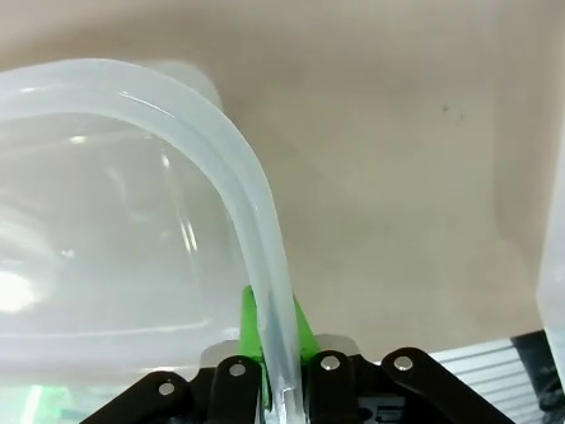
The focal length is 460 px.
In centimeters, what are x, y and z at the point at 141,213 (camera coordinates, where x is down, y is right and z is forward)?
(0.1, -6.3, 20.0)

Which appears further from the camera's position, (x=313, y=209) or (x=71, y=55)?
(x=313, y=209)

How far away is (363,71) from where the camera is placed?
169 mm

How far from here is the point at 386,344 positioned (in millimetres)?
254

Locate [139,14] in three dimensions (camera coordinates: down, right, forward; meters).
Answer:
(-0.072, -0.052, 0.153)

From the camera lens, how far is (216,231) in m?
0.206

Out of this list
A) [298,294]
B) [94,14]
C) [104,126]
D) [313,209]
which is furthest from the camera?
[298,294]

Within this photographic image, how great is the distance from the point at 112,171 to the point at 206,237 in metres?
0.052

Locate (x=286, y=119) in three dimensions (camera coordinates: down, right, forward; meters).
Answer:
(-0.036, 0.002, 0.179)

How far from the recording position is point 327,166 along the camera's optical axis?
19.1 cm

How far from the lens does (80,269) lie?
0.714ft

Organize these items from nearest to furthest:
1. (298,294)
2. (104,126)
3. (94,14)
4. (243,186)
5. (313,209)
1. (243,186)
2. (94,14)
3. (104,126)
4. (313,209)
5. (298,294)

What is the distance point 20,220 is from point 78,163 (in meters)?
0.049

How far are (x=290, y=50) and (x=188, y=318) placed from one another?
0.482 feet

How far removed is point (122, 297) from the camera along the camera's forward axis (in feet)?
0.749

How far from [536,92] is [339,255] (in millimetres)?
117

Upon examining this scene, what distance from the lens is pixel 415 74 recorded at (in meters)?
0.170

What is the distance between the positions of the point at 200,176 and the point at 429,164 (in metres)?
0.098

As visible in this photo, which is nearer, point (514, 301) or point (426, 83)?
point (426, 83)

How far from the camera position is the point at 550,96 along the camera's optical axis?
0.174 meters

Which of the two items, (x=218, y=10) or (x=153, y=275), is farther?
(x=153, y=275)

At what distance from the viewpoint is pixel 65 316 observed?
236 mm

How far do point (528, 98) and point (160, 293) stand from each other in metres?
0.197
